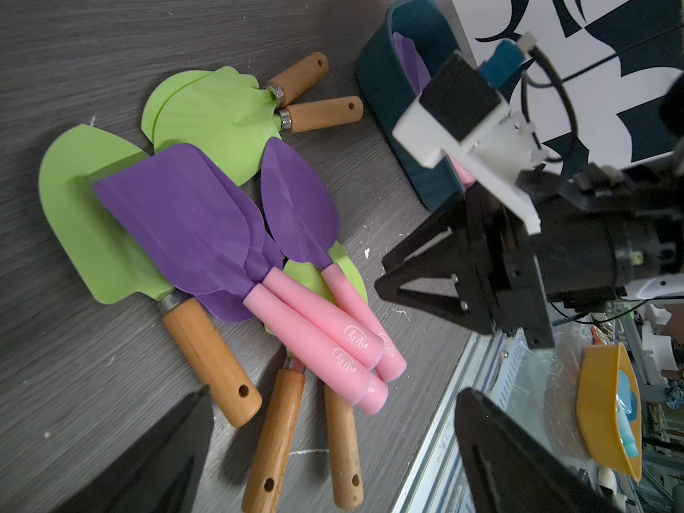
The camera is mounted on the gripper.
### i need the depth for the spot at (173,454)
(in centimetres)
It's roughly 7.9 cm from the lens.

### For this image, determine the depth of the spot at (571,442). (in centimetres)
Roughly 57.2 cm from the viewpoint.

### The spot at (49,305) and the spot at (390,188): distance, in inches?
Looks like 12.3 in.

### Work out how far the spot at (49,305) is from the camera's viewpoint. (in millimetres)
146 mm.

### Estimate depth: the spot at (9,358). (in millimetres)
It's about 135 mm away.

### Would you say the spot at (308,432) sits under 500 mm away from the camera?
Yes.

